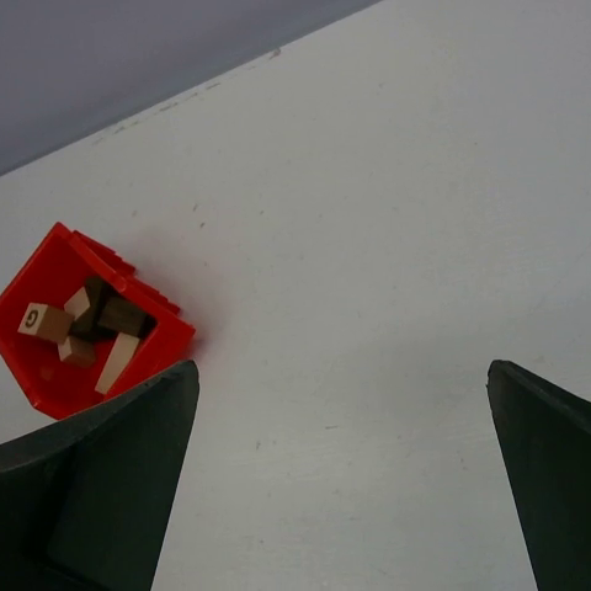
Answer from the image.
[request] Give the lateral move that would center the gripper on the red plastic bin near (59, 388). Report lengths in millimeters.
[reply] 250 millimeters left.
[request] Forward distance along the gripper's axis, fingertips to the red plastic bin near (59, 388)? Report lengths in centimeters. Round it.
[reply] 13 centimeters.
